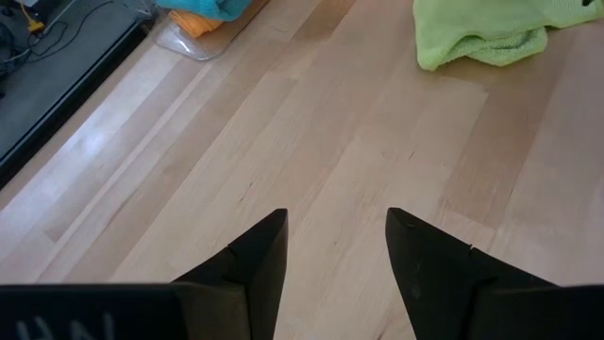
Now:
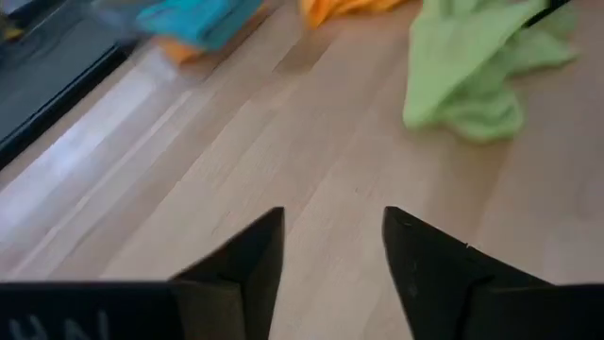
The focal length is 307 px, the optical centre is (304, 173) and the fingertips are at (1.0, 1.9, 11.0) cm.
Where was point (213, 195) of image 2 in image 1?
[235, 169]
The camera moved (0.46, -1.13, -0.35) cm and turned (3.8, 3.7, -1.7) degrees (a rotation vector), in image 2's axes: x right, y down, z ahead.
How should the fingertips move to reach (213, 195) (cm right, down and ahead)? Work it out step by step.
Same point in image 1: (235, 169)
Lens distortion: small
Without the rotation = (235, 169) rotated by (-3.8, -3.7, 1.7) degrees = (214, 187)
Shift in y = 187 - 195 = -8 px, too small to triangulate
Depth by eye ≈ 31.5 cm
Right of the camera = (x - centre x) * depth / focal length = (213 - 304) * 31.5 / 307 = -9.3 cm
Down from the camera = (y - centre y) * depth / focal length = (195 - 173) * 31.5 / 307 = 2.3 cm
Offset = (right, down, depth) - fingertips = (-9.3, 2.3, 31.5) - (1.0, 1.9, 11.0) = (-10.3, 0.4, 20.5) cm
Would the fingertips close on that exact spot? no
